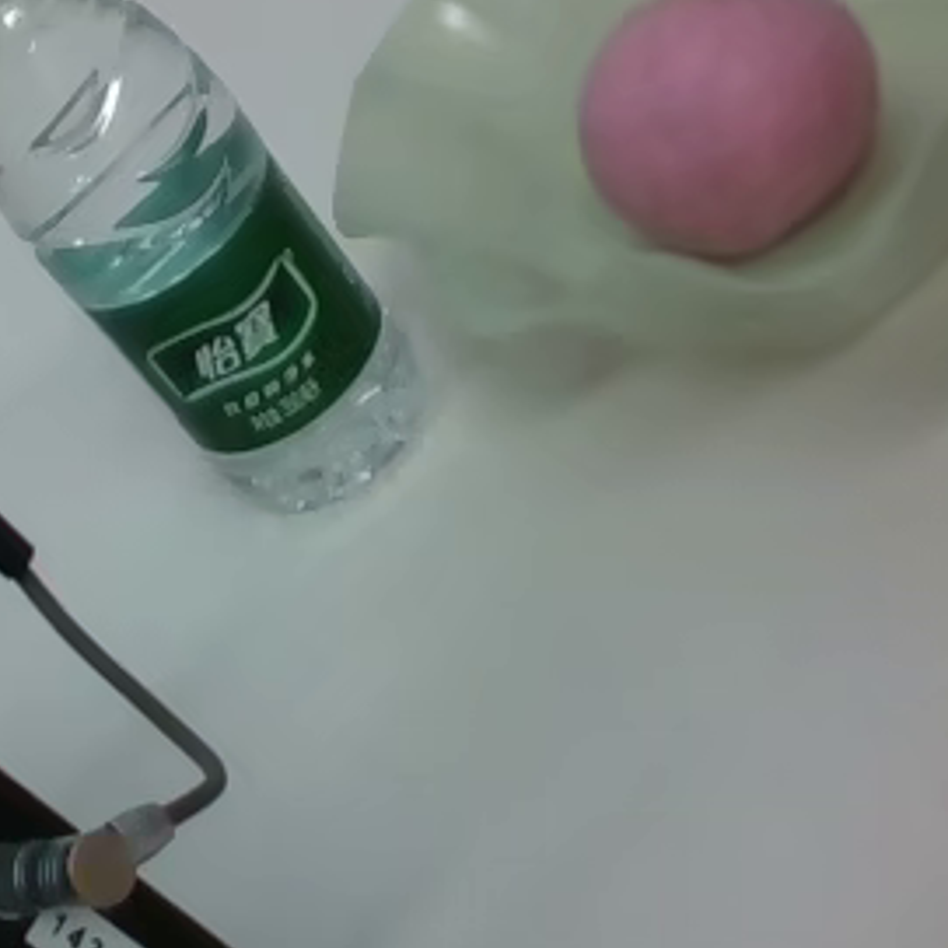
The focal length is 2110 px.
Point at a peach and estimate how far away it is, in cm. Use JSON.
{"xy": [732, 113], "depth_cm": 46.9}
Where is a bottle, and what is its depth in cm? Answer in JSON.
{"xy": [159, 232], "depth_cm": 48.4}
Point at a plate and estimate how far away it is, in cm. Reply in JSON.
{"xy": [456, 162], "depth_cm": 54.0}
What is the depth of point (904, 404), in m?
0.45
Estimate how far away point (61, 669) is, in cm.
56.6
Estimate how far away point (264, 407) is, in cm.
51.4
